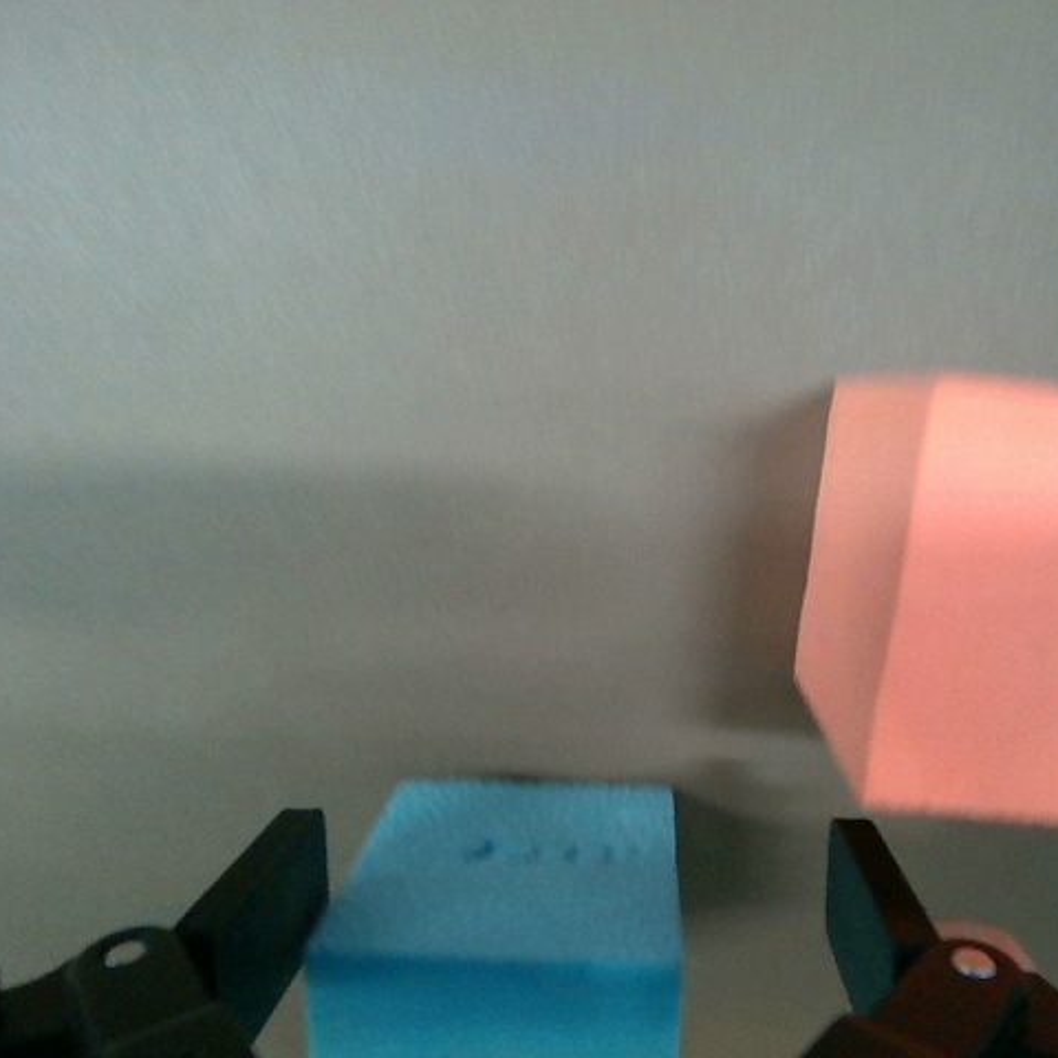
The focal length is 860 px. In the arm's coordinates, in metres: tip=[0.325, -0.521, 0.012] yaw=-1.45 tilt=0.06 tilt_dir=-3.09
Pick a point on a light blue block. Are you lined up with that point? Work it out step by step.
Light blue block: pixel (499, 902)
Spot straight below the gripper: (579, 861)
Offset right in the image ≈ -0.013 m
Offset up in the image ≈ 0.005 m (measured parallel to the ground, though from here the point appears below the landing spot)
Image right, in the arm's axes = (cos(yaw), sin(yaw)) = (cos(-1.45), sin(-1.45)) = (0.121, -0.993)
Image up, in the arm's axes = (-sin(yaw), cos(yaw)) = (0.993, 0.121)
Move = offset right × image right + offset up × image up = -0.013 × (0.121, -0.993) + 0.005 × (0.993, 0.121) = (0.003, 0.014) m
Goal = tip + move = (0.325, -0.521) + (0.003, 0.014) = (0.328, -0.507) m
Length of the move = √(0.003² + 0.014²) = 0.014 m
Lined up (within 0.02 m)? 0.014 < 0.02, so yes
